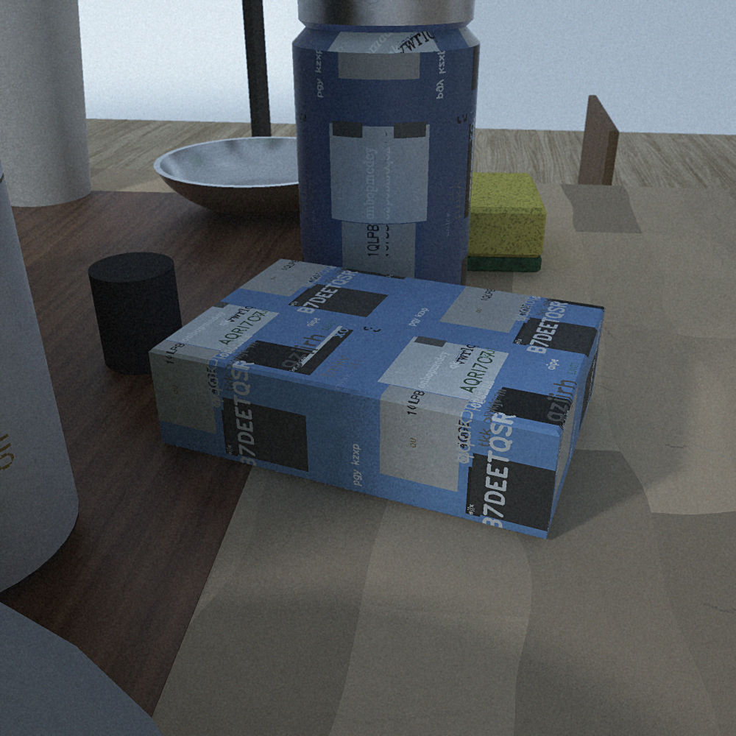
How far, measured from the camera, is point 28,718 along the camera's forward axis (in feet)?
0.29

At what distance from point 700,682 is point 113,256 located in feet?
0.66

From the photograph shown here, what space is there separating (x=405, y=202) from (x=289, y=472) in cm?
9.6

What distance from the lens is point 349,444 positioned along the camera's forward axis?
0.18 m

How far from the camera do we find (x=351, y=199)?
245 mm

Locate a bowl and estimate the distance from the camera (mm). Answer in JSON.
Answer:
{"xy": [236, 170], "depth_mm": 432}

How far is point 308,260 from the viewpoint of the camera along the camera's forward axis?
0.27 m

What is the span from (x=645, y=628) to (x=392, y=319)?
9.9 centimetres

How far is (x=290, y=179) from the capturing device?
0.43m

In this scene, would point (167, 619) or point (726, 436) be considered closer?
point (167, 619)

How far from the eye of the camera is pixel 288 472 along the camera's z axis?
0.645 feet

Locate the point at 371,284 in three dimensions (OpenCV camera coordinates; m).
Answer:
(0.001, -0.025, 0.233)

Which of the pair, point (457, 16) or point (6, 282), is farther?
point (457, 16)

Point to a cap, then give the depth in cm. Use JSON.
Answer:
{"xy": [134, 307], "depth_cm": 23.3}

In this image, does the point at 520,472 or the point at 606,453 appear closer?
the point at 520,472

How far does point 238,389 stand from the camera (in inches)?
7.50

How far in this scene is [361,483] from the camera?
0.619ft

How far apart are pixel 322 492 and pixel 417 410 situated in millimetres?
36

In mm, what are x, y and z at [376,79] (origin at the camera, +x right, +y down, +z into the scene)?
(2, -84, 226)
